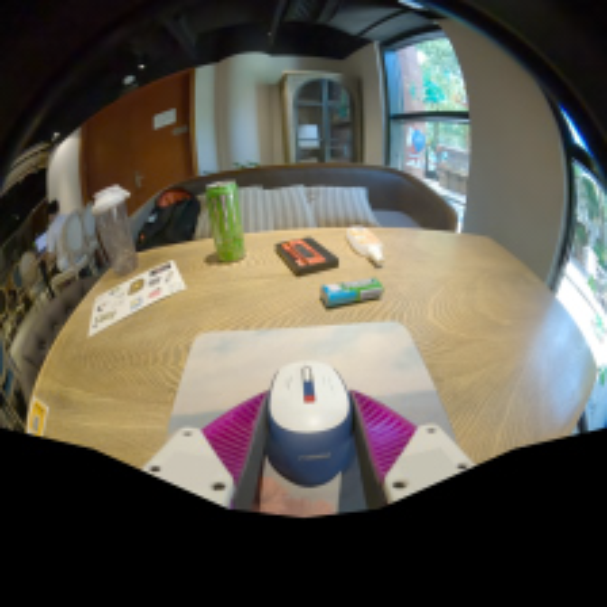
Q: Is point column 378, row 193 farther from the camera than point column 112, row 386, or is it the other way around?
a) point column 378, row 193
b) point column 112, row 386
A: a
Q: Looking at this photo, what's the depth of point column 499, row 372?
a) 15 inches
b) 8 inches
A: b
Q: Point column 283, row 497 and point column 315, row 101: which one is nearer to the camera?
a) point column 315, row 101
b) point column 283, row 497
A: b
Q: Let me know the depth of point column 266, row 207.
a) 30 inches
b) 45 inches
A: b
